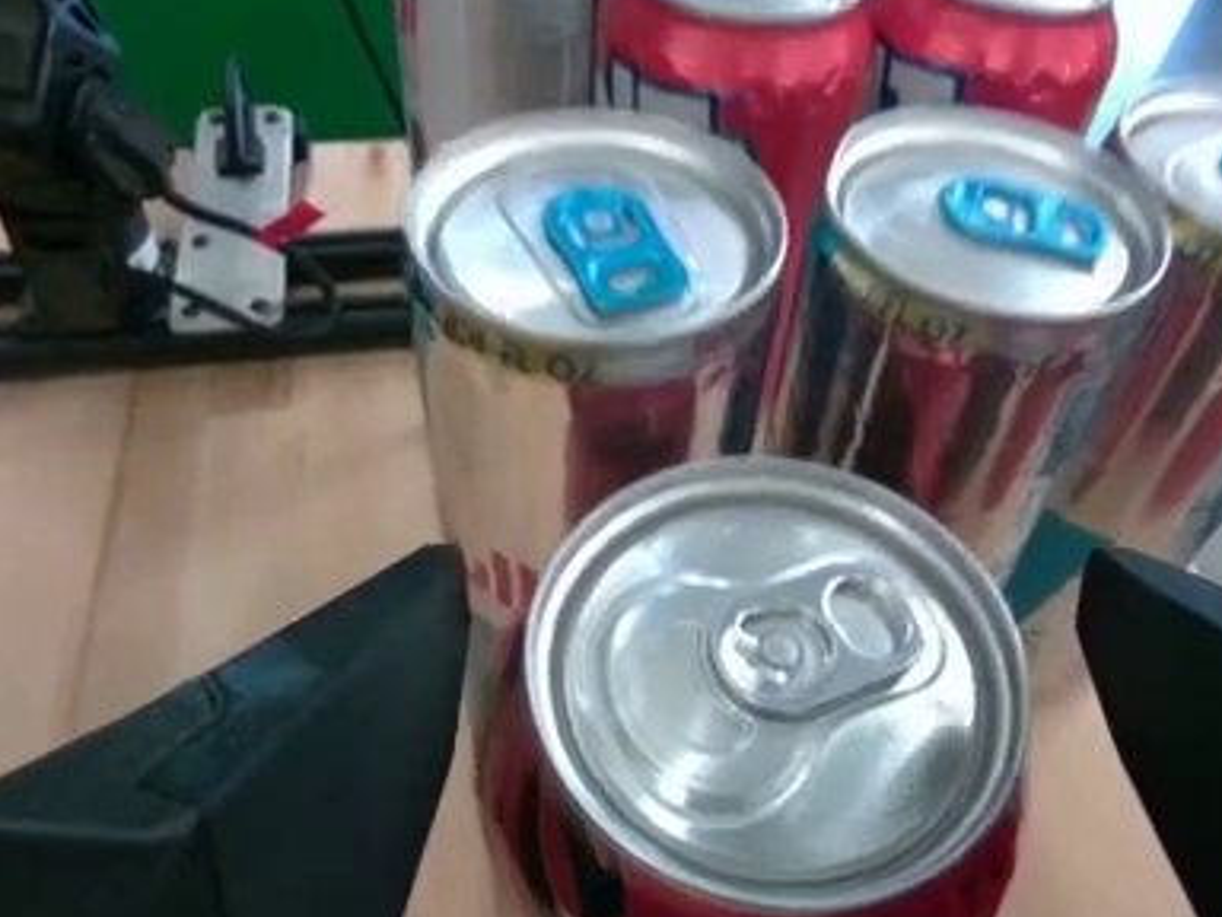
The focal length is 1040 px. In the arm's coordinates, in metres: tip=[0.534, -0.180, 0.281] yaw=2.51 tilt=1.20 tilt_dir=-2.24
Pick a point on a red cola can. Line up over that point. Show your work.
Red cola can: at (758, 705)
Going straight down, the gripper lands at: (795, 622)
Offset right in the picture: about -0.004 m
Offset up in the picture: about -0.009 m
Picture right, in the arm's axes = (cos(yaw), sin(yaw)) = (cos(2.51), sin(2.51)) = (-0.807, 0.590)
Picture up, in the arm's axes = (-sin(yaw), cos(yaw)) = (-0.590, -0.807)
Move = offset right * picture right + offset up * picture up = -0.004 * (-0.807, 0.590) + (-0.009) * (-0.590, -0.807) = (0.009, 0.005) m
New position = tip + move = (0.534, -0.180) + (0.009, 0.005) = (0.543, -0.175) m
Length of the move = sqrt(0.009^2 + 0.005^2) = 0.010 m
Lined up before moving (within 0.02 m)? 0.010 < 0.02, so yes
